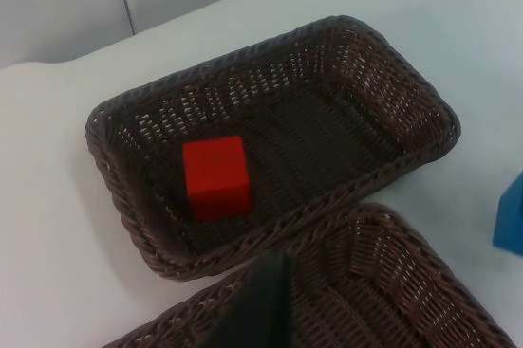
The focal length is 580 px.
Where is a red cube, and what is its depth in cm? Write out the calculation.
Pixel: (218, 189)
Opposite edges: (210, 139), (223, 218)
Apparent size = sqrt((223 - 210)**2 + (218 - 139)**2) = 80 px
Physical size ~ 6.8 cm
Distance = focal length * physical size / apparent size = 580 * 6.8 / 80 = 49.3 cm
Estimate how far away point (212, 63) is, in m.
0.546
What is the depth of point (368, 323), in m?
0.456
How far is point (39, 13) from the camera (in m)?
0.608
